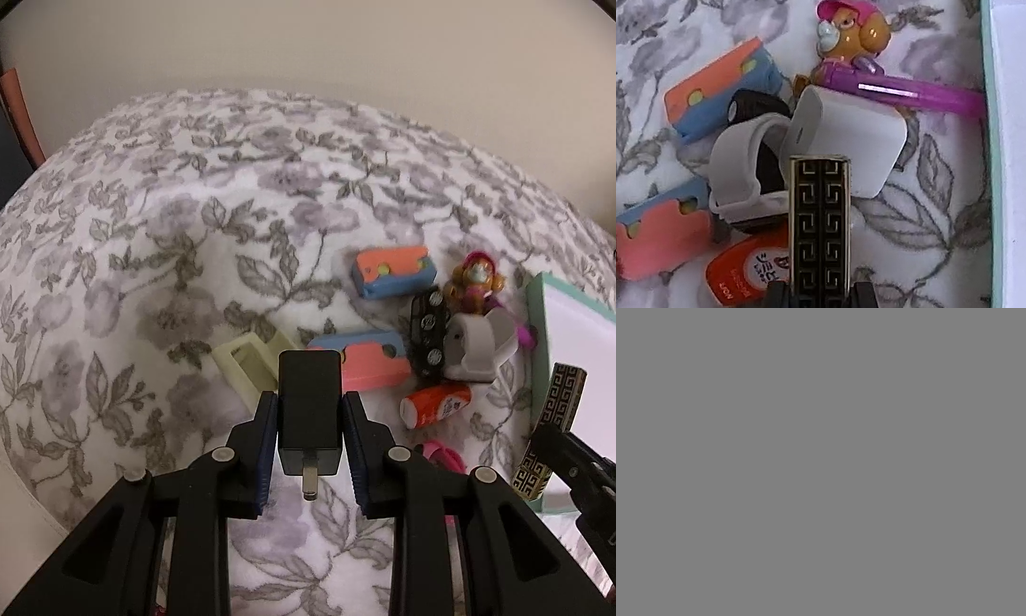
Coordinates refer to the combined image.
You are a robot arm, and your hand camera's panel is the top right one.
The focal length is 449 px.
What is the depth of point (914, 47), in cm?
23.4
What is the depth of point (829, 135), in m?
0.17
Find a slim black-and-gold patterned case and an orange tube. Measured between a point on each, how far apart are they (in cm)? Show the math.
Slim black-and-gold patterned case: at (821, 283), depth ≈ 11.0 cm
Orange tube: at (743, 269), depth ≈ 19.2 cm
Difference in the image plane ≈ 3.5 cm
Depth difference = 19.2 − 11.0 = 8.2 cm
Distance = √(difference in the image plane² + depth difference²) = √(3.5² + 8.2²) = 8.9 cm
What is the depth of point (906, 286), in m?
0.19
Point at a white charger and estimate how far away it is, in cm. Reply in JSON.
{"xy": [854, 141], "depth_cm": 17.8}
